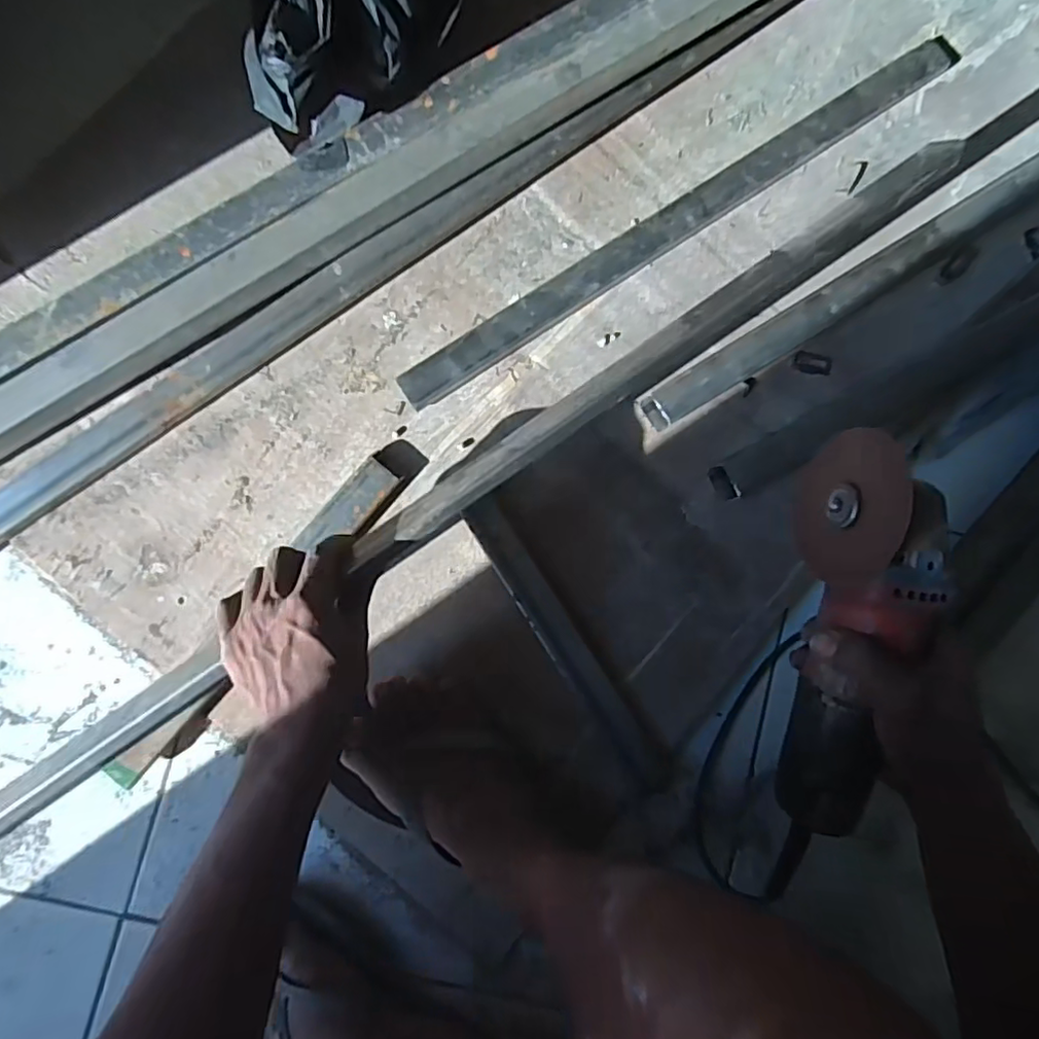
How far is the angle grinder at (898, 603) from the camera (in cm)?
41.4
